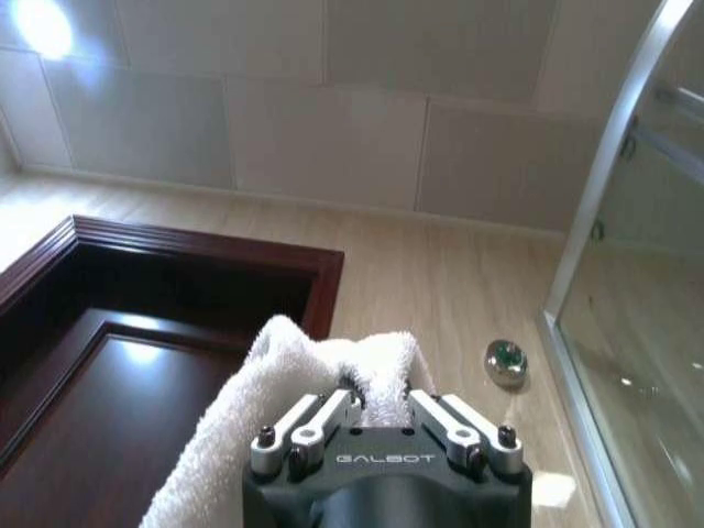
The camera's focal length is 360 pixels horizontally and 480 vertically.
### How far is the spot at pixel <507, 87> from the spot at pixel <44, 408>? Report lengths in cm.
~127.8cm

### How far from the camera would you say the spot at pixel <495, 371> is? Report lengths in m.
~0.767m

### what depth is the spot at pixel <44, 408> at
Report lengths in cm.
~79.0cm

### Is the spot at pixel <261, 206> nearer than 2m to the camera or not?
Yes

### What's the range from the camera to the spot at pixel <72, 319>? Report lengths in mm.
~963mm

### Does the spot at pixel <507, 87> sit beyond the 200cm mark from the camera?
No

